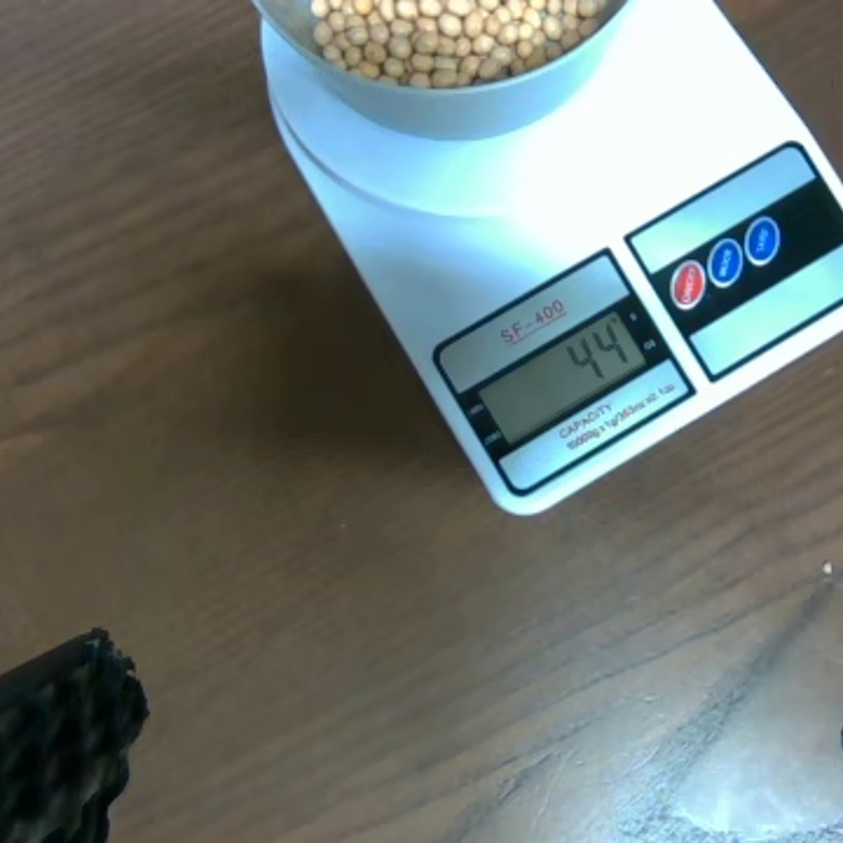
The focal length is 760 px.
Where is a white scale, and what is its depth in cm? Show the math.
Position in the image: (614, 256)
Edges: (370, 287), (756, 61)
Span in pixels = √((756 − 370)² + (287 − 61)²) = 447 px
Actual span ≈ 15.0 cm
Distance from the camera = focal length × actual span ÷ span in pixels = 760 × 15.0 ÷ 447 = 25.5 cm
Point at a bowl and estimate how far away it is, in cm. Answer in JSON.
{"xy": [488, 108], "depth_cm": 20.5}
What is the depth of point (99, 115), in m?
0.288
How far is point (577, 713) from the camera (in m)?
0.243
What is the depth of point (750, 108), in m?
0.251
